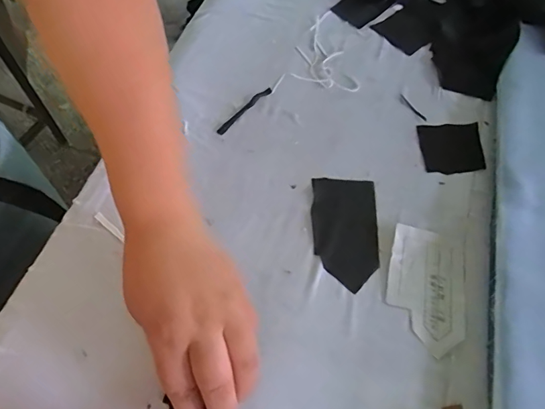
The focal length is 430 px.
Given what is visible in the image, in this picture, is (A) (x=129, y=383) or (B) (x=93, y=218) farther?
(B) (x=93, y=218)

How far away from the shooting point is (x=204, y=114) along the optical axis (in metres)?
0.416

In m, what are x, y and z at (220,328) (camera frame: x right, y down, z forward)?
(-0.031, 0.074, 0.256)

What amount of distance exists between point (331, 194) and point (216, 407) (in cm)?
19.8

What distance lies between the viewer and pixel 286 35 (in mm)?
486

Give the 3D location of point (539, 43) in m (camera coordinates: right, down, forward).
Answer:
(0.285, -0.172, 0.458)

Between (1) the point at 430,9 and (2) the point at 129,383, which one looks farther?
(1) the point at 430,9

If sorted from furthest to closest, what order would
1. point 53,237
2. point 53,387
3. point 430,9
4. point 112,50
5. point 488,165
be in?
point 430,9 → point 488,165 → point 53,237 → point 53,387 → point 112,50

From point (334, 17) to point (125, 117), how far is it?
31.7 cm

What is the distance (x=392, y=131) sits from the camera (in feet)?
1.350

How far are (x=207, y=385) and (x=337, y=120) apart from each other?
27.2 centimetres

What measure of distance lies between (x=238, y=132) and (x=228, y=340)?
21.4 centimetres

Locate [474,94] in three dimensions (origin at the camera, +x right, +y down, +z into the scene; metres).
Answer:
(0.205, -0.111, 0.435)

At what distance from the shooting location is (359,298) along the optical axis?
331 mm

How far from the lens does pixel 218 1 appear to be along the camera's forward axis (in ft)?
1.690

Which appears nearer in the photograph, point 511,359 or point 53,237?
point 511,359

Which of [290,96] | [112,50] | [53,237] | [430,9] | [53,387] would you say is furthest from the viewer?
[430,9]

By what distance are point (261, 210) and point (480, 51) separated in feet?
1.016

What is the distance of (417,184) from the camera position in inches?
15.15

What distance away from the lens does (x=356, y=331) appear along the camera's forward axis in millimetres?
319

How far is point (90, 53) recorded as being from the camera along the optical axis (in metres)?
0.265

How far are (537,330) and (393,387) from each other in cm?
11.0

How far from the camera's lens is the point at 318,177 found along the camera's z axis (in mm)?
385
